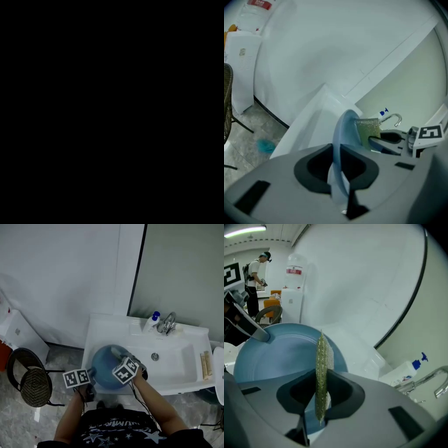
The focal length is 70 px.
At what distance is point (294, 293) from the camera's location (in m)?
0.665

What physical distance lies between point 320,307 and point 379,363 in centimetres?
60.2

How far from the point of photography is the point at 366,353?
331 mm

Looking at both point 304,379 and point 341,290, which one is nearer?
point 304,379

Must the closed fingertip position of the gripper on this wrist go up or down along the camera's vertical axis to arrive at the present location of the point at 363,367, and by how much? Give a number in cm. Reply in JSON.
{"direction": "down", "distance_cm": 8.5}

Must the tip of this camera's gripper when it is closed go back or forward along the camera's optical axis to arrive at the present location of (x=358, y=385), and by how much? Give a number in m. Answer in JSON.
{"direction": "back", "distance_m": 0.045}

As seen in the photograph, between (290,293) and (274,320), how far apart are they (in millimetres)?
452

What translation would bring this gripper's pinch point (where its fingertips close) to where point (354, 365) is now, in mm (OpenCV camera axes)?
(108, 72, 169)

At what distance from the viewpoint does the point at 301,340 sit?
0.147 meters

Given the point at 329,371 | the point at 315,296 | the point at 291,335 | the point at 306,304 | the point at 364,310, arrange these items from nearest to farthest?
the point at 329,371 < the point at 291,335 < the point at 364,310 < the point at 315,296 < the point at 306,304

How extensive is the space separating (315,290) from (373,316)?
0.621 meters

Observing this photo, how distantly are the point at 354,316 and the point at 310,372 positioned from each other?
14.41 inches

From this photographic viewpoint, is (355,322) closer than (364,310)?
No

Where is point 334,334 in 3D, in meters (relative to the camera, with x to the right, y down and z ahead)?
(-0.006, -0.011, 0.377)

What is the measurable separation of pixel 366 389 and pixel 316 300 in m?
0.718

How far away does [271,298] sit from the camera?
39.83 inches

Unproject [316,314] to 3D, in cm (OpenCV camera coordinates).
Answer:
(-19.8, -22.4, 64.6)

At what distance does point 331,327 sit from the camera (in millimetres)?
376

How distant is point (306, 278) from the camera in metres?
0.679

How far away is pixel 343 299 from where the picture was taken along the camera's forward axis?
400 mm

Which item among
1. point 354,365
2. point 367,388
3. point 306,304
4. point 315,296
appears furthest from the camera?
point 306,304

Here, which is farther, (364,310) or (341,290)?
(341,290)

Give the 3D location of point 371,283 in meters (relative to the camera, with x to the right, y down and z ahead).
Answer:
(0.187, -0.256, 0.266)

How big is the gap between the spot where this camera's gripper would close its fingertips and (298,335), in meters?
0.098

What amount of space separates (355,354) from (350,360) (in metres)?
0.052

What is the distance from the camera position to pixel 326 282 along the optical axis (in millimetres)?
460

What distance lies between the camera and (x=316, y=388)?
0.270 feet
